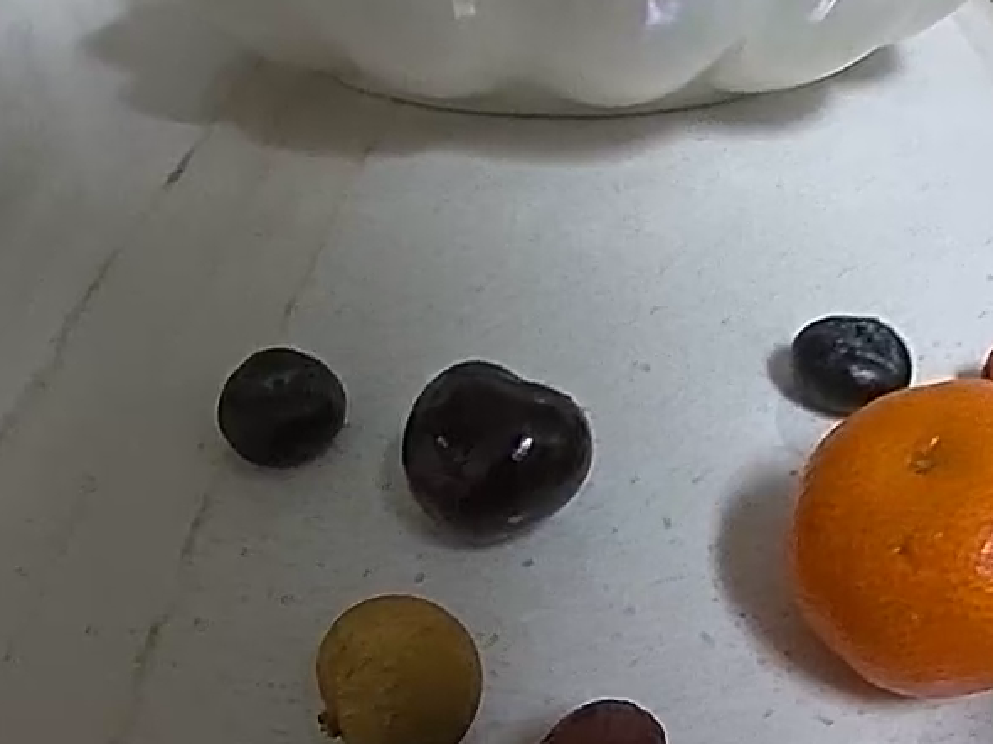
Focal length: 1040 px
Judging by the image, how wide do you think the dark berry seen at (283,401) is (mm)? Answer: Edge to edge, the dark berry seen at (283,401) spans 21mm.
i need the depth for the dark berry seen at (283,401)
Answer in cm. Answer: From the viewpoint of this photo, the dark berry seen at (283,401) is 17.0cm away.
